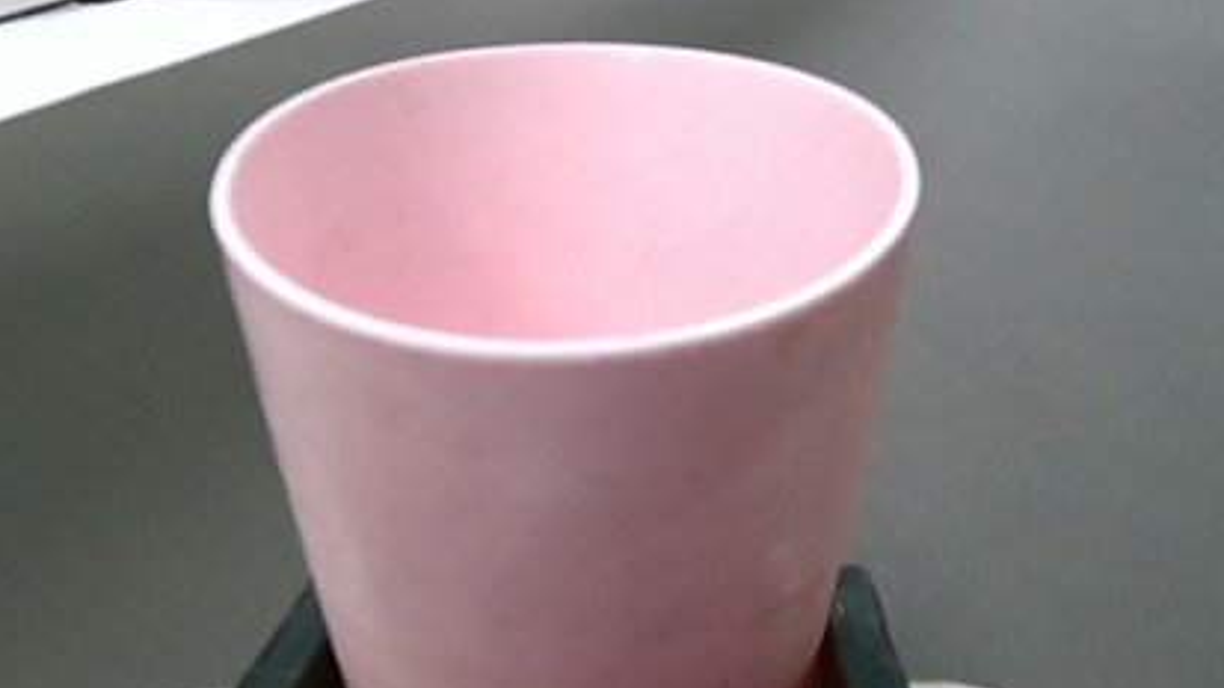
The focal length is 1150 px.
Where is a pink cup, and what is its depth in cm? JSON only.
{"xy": [561, 289], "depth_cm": 15.7}
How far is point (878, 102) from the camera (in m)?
0.46
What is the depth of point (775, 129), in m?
0.14
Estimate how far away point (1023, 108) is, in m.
0.46
